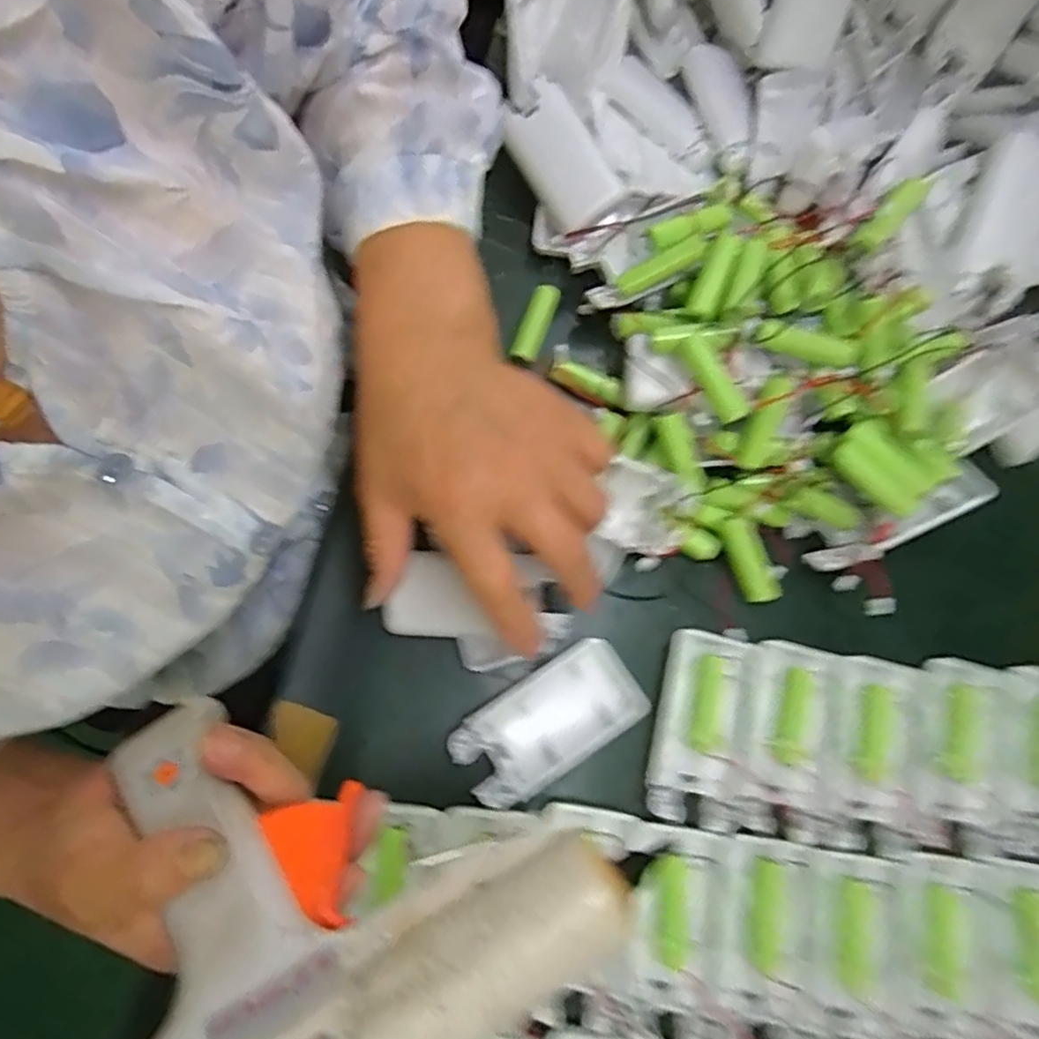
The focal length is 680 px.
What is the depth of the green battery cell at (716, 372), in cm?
35.5
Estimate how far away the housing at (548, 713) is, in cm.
34.9
